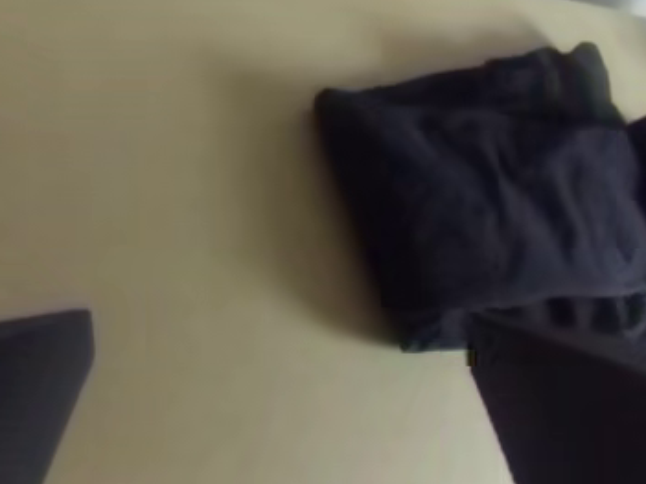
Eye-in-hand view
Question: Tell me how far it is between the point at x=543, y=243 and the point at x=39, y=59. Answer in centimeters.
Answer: Looks like 32.3 centimeters.

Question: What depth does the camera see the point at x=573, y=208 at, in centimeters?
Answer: I'd estimate 40.0 centimeters.

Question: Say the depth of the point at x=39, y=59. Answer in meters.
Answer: Approximately 0.331 meters.

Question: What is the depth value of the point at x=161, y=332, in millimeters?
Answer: 315 millimeters from the camera.

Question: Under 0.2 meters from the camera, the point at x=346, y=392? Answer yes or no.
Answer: no

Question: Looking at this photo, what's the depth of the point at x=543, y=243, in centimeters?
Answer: About 37.9 centimeters.

